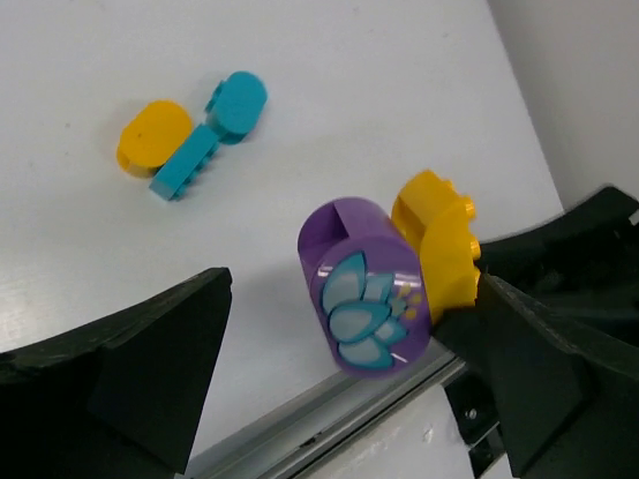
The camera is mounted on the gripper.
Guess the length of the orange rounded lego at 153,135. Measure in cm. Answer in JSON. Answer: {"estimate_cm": 6.8}
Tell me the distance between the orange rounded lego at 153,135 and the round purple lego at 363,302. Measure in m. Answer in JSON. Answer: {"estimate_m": 0.282}
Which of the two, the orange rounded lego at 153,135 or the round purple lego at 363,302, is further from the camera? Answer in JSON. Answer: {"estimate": "orange rounded lego"}
